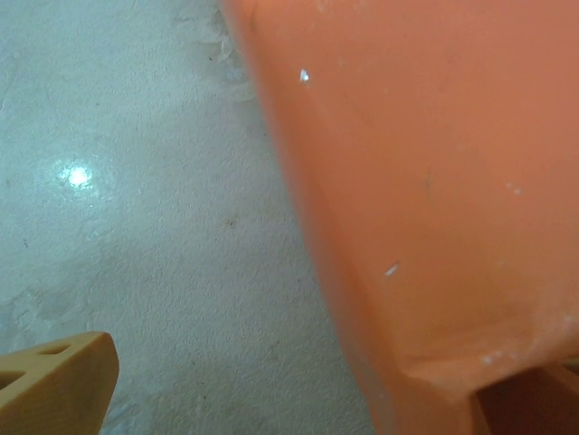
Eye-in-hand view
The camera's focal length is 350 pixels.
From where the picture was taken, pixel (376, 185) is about 11.9cm away.
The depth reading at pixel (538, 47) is 13.0cm.
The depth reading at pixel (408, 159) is 12.1cm.
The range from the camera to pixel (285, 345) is 11.2cm.
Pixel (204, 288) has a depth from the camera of 12.3cm.
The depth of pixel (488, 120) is 12.2cm.
